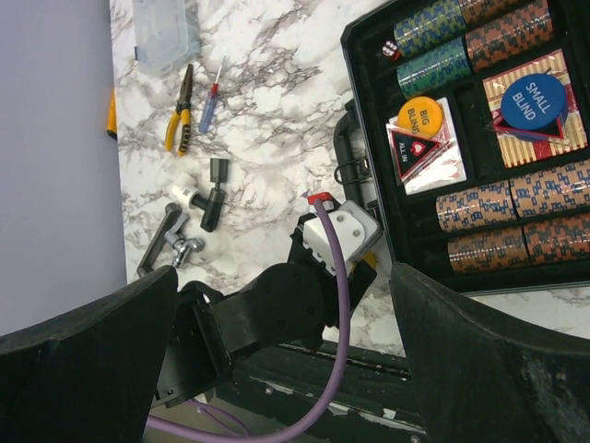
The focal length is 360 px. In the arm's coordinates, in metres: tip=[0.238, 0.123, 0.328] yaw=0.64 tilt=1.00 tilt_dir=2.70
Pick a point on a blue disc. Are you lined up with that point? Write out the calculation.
Blue disc: at (536, 101)
Spot straight below the gripper: (454, 232)
Error right in the image ≈ 0.072 m
Error up in the image ≈ 0.118 m
Image right, in the arm's axes = (cos(yaw), sin(yaw)) = (cos(0.64), sin(0.64)) = (0.802, 0.597)
Image up, in the arm's axes = (-sin(yaw), cos(yaw)) = (-0.597, 0.802)
Move = error right * image right + error up * image up = 0.072 * (0.802, 0.597) + 0.118 * (-0.597, 0.802) = (-0.013, 0.138) m
Goal = tip + move = (0.238, 0.123) + (-0.013, 0.138) = (0.225, 0.261) m
Length of the move = sqrt((-0.013)^2 + 0.138^2) = 0.139 m
Lined up (within 0.02 m)? 0.139 >= 0.02, so no
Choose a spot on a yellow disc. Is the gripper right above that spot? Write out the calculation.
Yellow disc: at (420, 115)
Spot straight below the gripper: (454, 232)
Error right in the image ≈ -0.033 m
Error up in the image ≈ 0.126 m
Image right, in the arm's axes = (cos(yaw), sin(yaw)) = (cos(0.64), sin(0.64)) = (0.802, 0.597)
Image up, in the arm's axes = (-sin(yaw), cos(yaw)) = (-0.597, 0.802)
Move = error right * image right + error up * image up = -0.033 * (0.802, 0.597) + 0.126 * (-0.597, 0.802) = (-0.102, 0.081) m
Goal = tip + move = (0.238, 0.123) + (-0.102, 0.081) = (0.136, 0.204) m
Length of the move = sqrt((-0.102)^2 + 0.081^2) = 0.130 m
Lined up (within 0.02 m)? 0.130 >= 0.02, so no
